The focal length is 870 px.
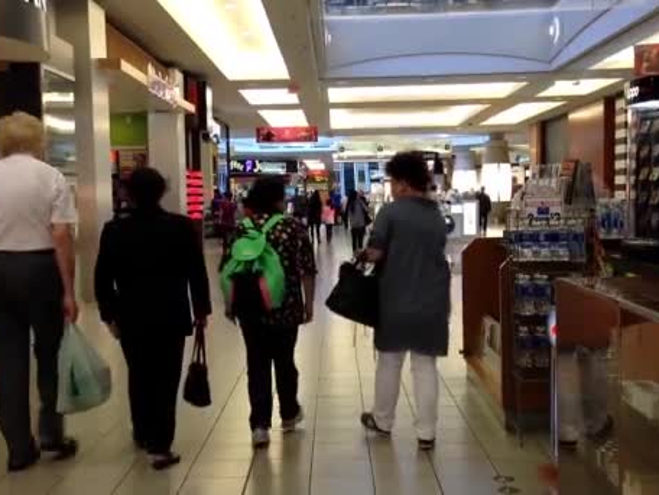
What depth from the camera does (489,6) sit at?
1355 centimetres

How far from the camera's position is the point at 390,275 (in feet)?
13.9

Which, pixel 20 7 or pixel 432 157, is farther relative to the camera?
pixel 432 157

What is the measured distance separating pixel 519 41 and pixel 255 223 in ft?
35.7

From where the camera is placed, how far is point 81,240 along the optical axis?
993 centimetres

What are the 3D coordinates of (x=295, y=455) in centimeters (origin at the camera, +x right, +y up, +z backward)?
(-16, -99, -414)

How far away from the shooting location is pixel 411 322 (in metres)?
4.18

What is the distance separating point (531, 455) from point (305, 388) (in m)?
1.84

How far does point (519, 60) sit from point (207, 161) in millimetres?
7303

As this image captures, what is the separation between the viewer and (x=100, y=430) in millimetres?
4606

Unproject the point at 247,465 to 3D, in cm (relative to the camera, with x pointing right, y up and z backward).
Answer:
(-37, -100, -398)

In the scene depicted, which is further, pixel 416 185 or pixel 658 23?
pixel 658 23

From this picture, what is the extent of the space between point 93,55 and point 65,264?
660cm

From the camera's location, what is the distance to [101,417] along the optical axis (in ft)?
15.9

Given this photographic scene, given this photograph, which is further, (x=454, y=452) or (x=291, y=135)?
(x=291, y=135)

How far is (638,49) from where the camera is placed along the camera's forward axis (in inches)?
343

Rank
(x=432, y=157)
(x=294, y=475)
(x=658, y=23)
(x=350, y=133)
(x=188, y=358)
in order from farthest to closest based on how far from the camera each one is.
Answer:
(x=350, y=133)
(x=432, y=157)
(x=658, y=23)
(x=188, y=358)
(x=294, y=475)

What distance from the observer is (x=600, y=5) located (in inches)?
468

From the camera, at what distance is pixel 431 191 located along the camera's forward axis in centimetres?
455

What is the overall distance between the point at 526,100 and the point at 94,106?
11487mm

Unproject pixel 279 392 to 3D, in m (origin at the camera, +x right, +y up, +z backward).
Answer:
(-0.26, -0.75, -4.48)

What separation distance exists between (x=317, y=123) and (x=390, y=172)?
20036 millimetres

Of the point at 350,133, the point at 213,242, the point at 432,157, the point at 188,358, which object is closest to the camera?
the point at 188,358
